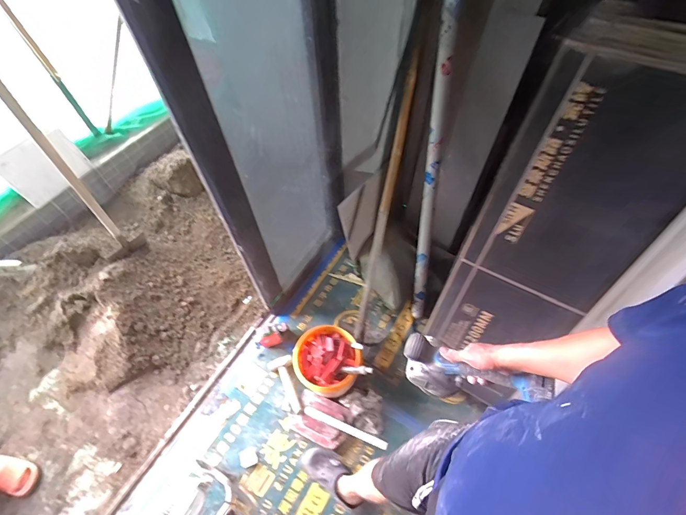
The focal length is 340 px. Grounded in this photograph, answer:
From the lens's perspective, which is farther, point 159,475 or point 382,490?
point 159,475

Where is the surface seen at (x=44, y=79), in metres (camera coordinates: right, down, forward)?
(-1.533, -0.915, 1.757)

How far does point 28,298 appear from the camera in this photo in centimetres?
168.1

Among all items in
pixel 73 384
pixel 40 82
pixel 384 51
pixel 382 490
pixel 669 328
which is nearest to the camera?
pixel 669 328

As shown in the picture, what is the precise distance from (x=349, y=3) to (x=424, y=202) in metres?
0.755

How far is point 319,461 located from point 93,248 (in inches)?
58.19

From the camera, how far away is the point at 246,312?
1.748 meters

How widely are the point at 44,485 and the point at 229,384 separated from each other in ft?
2.665

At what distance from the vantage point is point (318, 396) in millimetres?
1400

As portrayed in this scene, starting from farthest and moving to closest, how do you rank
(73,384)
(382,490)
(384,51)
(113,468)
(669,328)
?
(73,384) > (113,468) > (384,51) > (382,490) > (669,328)

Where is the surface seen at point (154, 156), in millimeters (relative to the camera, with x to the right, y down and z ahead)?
(-1240, -668, 2253)

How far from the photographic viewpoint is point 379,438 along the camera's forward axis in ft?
4.127

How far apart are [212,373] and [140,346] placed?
1.155ft

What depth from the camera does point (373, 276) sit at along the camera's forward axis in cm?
150.3

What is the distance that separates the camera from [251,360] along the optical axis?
151.0 cm

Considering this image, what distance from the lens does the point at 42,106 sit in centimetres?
183.7

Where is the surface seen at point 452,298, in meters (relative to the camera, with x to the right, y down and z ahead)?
(0.390, 0.145, 1.219)

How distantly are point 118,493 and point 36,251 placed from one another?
125.1 cm

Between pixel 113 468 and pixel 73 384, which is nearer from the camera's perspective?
pixel 113 468

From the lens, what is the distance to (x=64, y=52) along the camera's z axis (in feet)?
5.621

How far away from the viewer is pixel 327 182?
1.549 meters

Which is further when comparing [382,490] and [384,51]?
[384,51]

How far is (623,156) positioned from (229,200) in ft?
3.429
